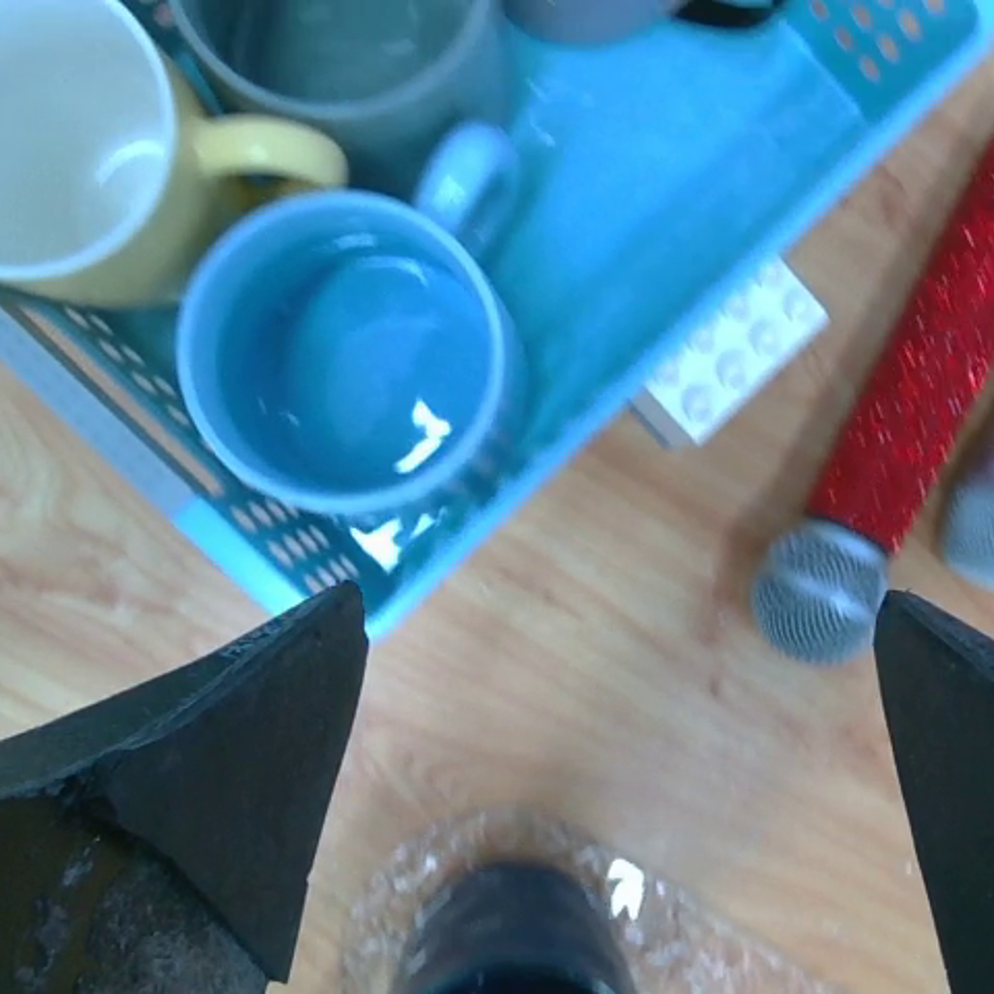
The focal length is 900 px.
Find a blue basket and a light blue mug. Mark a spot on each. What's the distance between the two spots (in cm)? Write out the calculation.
Blue basket: pixel (700, 133), depth ≈ 35.2 cm
Light blue mug: pixel (346, 353), depth ≈ 33.4 cm
Gap in the image plane ≈ 16.1 cm
Depth gap = 35.2 − 33.4 = 1.8 cm
Total distance = √(gap in the image plane² + depth gap²) = √(16.1² + 1.8²) = 16.2 cm
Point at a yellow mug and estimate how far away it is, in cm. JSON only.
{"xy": [36, 154], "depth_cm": 26.7}
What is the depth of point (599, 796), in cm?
35.5
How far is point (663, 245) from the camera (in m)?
0.350
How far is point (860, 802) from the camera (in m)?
0.370
